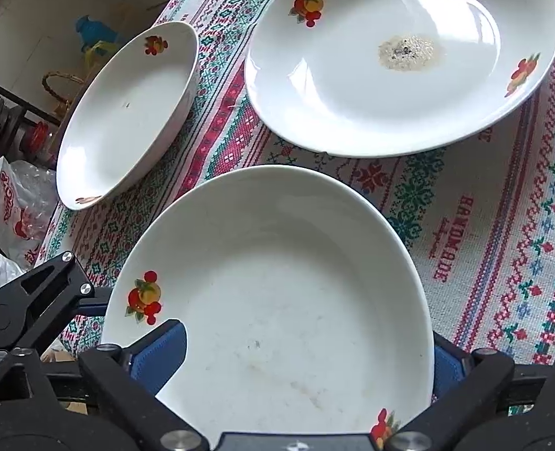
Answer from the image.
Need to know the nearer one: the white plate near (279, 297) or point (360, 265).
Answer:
point (360, 265)
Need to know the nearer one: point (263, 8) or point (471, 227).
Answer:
point (471, 227)
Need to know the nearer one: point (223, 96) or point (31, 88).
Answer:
point (223, 96)
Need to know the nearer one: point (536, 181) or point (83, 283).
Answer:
point (536, 181)
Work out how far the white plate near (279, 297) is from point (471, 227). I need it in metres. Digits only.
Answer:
0.091
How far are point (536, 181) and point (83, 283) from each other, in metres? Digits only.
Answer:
0.256
